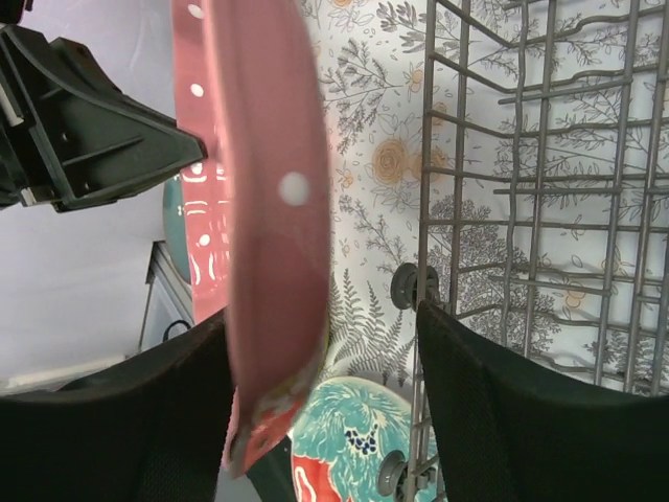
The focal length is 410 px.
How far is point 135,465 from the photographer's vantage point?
0.067m

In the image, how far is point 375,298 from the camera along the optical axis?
1.230 feet

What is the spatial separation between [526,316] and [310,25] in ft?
1.154

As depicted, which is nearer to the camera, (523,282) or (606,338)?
(606,338)

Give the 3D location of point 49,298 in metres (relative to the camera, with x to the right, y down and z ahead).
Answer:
(-0.479, 0.072, 0.682)

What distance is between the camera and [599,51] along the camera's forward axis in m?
0.237

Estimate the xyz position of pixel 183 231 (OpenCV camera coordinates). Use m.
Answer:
(-0.232, -0.037, 0.629)

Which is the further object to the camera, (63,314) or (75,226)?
(63,314)

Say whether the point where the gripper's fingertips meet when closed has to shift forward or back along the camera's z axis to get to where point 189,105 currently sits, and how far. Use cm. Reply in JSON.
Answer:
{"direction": "forward", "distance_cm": 7.7}

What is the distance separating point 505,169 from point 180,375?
0.859ft

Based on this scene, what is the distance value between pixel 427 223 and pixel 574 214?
102 millimetres

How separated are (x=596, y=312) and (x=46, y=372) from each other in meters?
0.884

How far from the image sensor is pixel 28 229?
1.980 feet

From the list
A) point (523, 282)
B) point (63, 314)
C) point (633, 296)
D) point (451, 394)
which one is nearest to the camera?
point (451, 394)

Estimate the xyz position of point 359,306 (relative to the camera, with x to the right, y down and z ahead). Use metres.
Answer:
(0.023, 0.049, 0.391)

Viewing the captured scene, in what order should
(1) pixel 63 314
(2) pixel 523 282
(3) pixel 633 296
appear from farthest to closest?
(1) pixel 63 314 > (2) pixel 523 282 > (3) pixel 633 296

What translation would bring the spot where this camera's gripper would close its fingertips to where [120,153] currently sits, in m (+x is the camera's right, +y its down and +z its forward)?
(-0.122, -0.078, 0.086)

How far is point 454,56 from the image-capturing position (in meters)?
0.308

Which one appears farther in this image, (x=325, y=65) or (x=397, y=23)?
(x=325, y=65)

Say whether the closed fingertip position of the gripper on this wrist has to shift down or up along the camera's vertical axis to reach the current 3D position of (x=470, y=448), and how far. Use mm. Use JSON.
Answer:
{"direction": "down", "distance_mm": 23}

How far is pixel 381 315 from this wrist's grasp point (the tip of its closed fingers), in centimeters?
22.8

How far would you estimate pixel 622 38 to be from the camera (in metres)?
0.229

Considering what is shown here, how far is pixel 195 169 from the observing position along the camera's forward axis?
240 mm

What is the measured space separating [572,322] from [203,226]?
234mm

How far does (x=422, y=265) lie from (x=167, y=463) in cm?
16.9

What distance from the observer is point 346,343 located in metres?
0.405

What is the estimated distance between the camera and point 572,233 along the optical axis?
25.2cm
